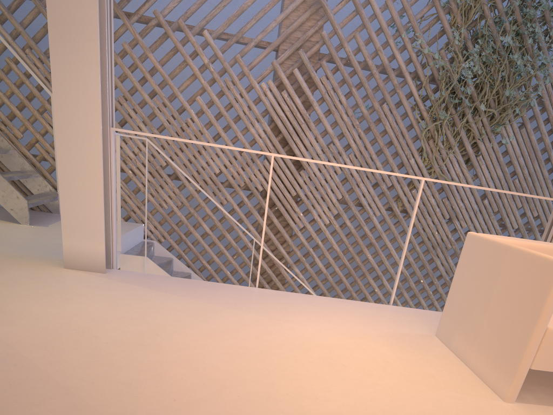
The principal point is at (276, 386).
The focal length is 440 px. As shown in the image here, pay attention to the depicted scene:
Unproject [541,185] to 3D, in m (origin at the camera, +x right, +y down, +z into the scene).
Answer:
(1.87, -1.42, 3.14)

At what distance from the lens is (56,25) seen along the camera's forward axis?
4.37ft

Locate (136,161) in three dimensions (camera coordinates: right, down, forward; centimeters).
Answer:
(-85, -137, 271)

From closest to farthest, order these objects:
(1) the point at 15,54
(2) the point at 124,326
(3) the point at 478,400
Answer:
(3) the point at 478,400
(2) the point at 124,326
(1) the point at 15,54

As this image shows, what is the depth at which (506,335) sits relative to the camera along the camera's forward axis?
1134 millimetres

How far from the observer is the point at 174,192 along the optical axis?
2868 millimetres

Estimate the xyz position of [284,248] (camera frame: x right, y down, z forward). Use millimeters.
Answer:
(60, -981, 3162)

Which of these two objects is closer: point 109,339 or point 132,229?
point 109,339

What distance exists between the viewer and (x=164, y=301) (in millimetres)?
1462

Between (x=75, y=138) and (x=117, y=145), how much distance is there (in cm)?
74

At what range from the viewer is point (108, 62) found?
1457 millimetres

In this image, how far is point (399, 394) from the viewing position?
1064 mm

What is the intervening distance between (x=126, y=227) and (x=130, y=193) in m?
0.29

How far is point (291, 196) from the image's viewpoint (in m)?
2.99

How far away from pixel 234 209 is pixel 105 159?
4.88ft

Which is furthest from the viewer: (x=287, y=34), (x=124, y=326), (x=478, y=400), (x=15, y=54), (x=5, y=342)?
(x=287, y=34)

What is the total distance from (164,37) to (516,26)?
6.84ft

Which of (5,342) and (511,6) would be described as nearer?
(5,342)

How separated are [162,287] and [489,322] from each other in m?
1.08

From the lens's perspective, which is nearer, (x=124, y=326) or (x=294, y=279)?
(x=124, y=326)

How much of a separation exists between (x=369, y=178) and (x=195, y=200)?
201 centimetres

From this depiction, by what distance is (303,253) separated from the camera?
4.58 m

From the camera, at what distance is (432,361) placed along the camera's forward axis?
51.5 inches
